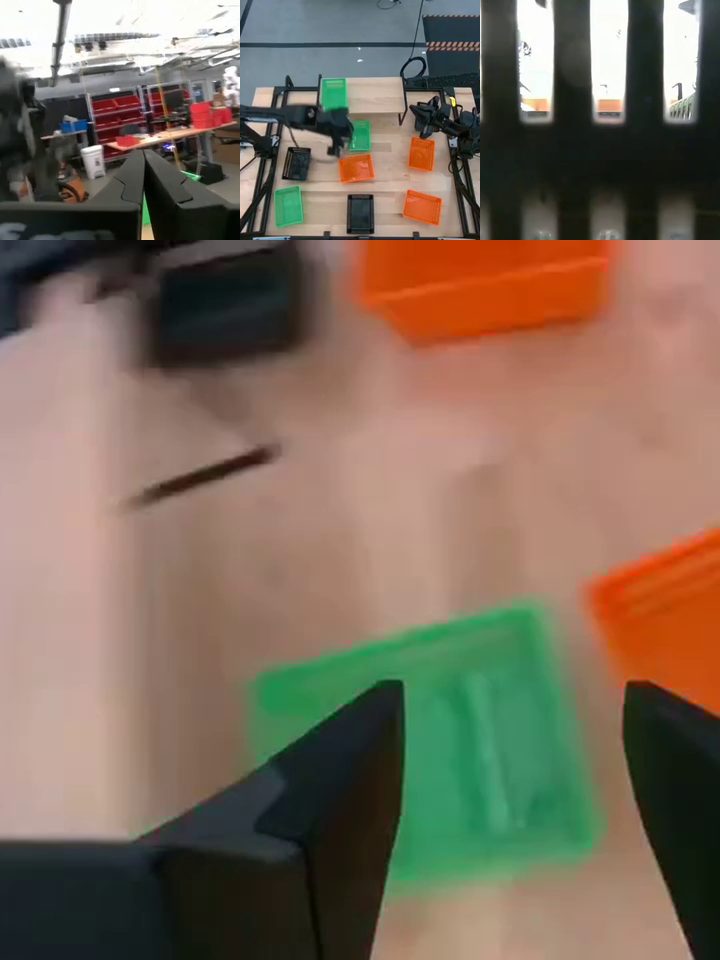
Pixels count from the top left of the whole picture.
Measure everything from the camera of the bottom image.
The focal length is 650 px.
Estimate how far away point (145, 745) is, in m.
0.375
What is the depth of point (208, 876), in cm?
4.3
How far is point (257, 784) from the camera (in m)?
0.070
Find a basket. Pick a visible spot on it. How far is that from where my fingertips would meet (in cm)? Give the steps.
Where the fingertips would meet: at (513, 719), depth ≈ 11.0 cm
Basket: at (479, 738), depth ≈ 32.7 cm
Ahead = object depth − fingertip depth = 32.7 − 11.0 = 21.7 cm
Right of the fingertips ≈ 0.3 cm
Down from the fingertips ≈ 4.8 cm
Total distance = √(ahead² + right² + down²) = √(21.7² + 0.3² + 4.8²) = 22.2 cm
